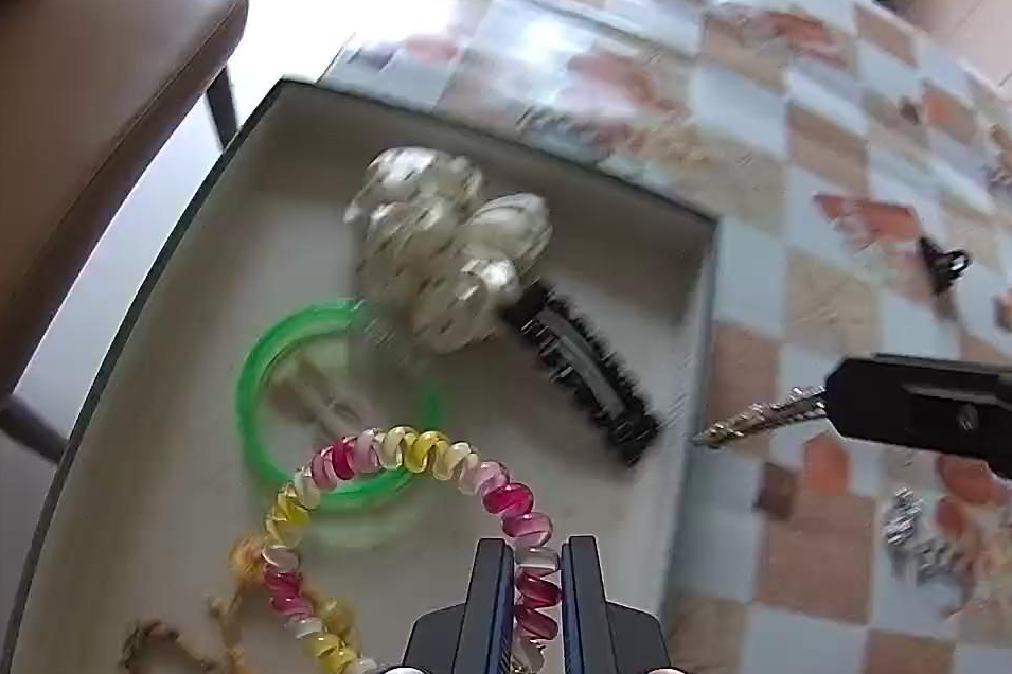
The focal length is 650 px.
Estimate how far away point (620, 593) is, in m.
0.240
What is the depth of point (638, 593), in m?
0.233
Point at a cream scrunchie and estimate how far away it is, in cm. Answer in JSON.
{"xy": [442, 259], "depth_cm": 21.9}
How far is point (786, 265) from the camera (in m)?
0.326
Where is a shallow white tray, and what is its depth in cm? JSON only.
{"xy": [278, 131], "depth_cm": 25.9}
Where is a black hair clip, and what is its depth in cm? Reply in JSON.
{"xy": [585, 370], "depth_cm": 25.3}
